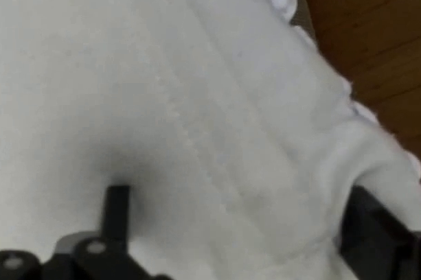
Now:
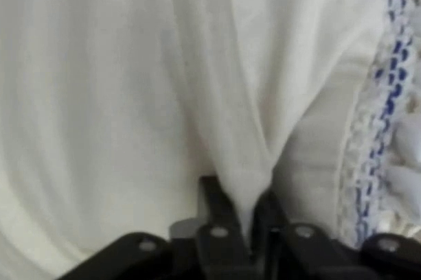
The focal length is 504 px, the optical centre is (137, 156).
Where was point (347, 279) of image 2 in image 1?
on the gripper
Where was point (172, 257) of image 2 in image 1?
on the gripper
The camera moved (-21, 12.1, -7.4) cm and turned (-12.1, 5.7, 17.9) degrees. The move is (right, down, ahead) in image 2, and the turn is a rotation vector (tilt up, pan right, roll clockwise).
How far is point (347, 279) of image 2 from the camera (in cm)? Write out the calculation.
Same point in image 1: it moves with the camera, so can't triangulate
Depth: about 10.0 cm
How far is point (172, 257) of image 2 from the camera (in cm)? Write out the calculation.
Same point in image 1: it moves with the camera, so can't triangulate
Depth: about 12.3 cm
